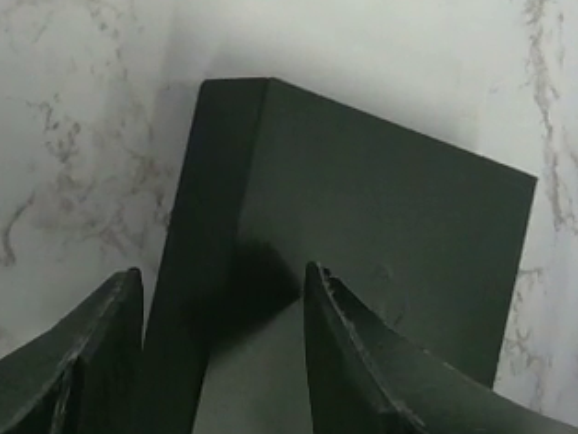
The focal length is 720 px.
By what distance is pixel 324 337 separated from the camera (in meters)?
0.122

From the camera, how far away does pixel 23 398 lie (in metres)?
0.082

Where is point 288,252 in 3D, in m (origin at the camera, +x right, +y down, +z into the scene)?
(0.000, 0.008, 0.154)

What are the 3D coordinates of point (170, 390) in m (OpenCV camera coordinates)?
(-0.025, 0.036, 0.150)

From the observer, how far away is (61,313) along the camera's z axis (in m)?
0.149

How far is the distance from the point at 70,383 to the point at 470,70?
6.72 inches

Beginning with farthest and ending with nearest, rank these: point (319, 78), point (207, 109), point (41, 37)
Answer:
point (319, 78), point (207, 109), point (41, 37)

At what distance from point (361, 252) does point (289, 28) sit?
0.058 m

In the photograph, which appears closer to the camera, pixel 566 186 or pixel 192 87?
pixel 192 87

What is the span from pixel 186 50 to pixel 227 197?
0.119 feet

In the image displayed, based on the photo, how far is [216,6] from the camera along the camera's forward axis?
0.535 ft

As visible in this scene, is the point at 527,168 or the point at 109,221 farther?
the point at 527,168

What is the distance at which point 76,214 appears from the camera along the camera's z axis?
0.148 metres

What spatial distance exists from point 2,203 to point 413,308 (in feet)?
0.331

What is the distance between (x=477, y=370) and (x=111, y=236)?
11.0cm

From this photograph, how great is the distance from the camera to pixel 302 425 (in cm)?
16.3

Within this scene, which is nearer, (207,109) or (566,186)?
(207,109)

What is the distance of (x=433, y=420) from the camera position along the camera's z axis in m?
0.079

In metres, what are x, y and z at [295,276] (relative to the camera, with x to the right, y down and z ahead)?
(0.001, 0.013, 0.156)

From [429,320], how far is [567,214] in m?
0.105

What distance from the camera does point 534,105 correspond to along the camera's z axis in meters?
0.246

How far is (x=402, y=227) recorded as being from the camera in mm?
176

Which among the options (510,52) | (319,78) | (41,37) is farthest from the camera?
(510,52)
